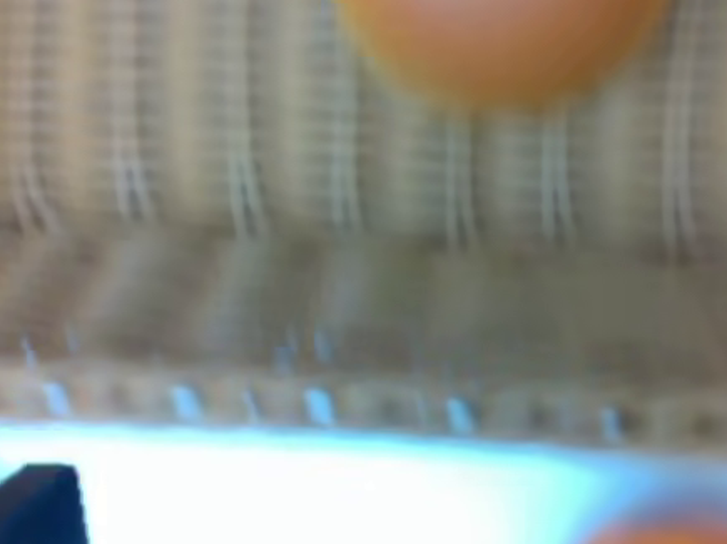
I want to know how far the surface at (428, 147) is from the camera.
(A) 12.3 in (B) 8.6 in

(B)

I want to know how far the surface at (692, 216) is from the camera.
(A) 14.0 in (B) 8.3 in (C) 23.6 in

(B)

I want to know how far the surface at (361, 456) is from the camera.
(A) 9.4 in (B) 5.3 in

(A)

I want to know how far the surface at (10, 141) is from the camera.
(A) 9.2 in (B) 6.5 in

(A)

